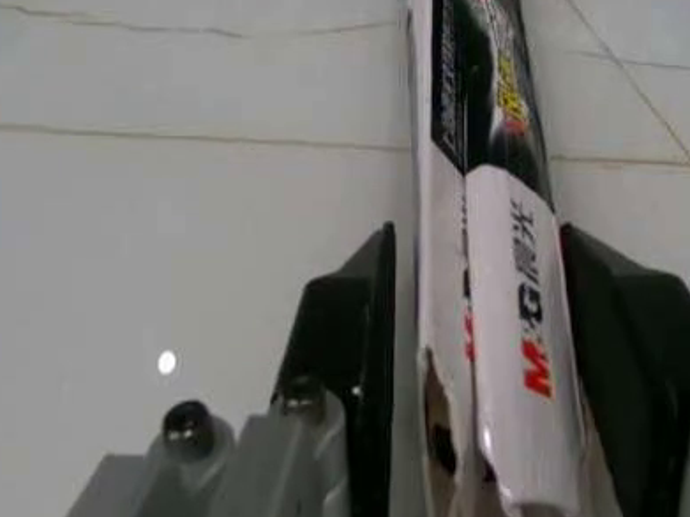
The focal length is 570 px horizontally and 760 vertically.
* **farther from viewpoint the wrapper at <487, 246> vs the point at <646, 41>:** The point at <646, 41>
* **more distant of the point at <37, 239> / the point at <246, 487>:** The point at <37, 239>
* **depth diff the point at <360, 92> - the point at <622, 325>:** 8.2 centimeters
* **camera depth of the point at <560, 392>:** 9.8 centimeters
